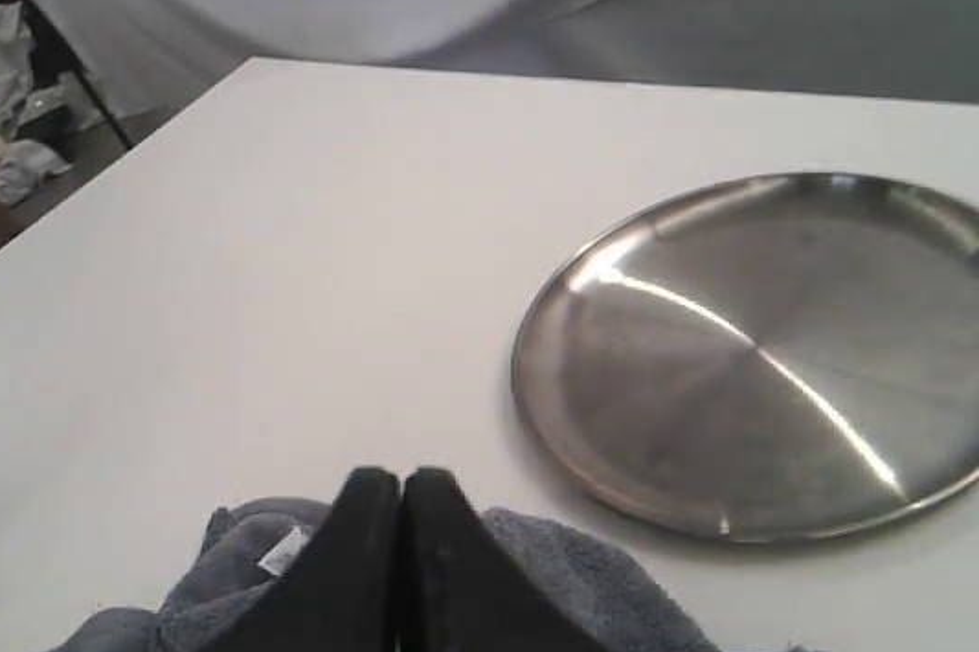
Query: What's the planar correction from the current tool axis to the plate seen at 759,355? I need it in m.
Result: right: 0.20; down: 0.11
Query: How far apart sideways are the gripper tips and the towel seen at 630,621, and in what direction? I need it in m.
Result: right: 0.10
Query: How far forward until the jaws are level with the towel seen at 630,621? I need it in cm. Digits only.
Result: 20
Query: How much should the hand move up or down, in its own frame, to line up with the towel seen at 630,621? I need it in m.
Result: down: 0.16
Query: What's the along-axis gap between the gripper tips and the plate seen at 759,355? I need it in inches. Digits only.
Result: 13
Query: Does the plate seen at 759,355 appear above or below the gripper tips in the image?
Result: above
